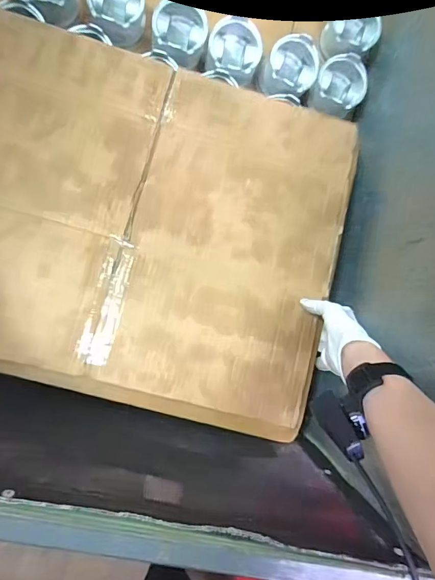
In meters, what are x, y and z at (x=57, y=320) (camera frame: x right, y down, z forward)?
(-0.220, 0.042, 0.548)

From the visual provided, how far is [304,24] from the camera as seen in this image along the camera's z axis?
2.434 ft

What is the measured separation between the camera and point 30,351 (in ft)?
1.765

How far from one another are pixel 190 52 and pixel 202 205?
0.877 ft

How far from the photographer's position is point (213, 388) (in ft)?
1.836

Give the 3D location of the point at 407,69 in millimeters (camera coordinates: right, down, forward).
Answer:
(306, -354, 639)

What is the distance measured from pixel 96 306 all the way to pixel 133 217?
141 millimetres

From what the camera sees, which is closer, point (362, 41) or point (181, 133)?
point (181, 133)

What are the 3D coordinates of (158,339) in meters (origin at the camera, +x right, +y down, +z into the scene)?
(-0.084, 0.070, 0.564)

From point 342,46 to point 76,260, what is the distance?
584mm

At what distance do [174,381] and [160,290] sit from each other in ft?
0.431

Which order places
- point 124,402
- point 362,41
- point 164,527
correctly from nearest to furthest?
point 164,527 → point 124,402 → point 362,41

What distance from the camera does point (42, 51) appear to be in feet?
1.921

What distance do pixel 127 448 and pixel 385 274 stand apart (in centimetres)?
41.5

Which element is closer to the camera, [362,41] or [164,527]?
[164,527]

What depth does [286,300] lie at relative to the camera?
0.591 meters

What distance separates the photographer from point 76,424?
19.88 inches

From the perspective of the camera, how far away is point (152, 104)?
60.9cm

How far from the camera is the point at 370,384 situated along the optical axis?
395 mm

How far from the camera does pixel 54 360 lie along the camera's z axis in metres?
0.540

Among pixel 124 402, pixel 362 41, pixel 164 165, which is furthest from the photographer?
pixel 362 41

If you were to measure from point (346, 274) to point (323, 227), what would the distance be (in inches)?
3.58

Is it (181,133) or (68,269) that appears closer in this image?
(68,269)
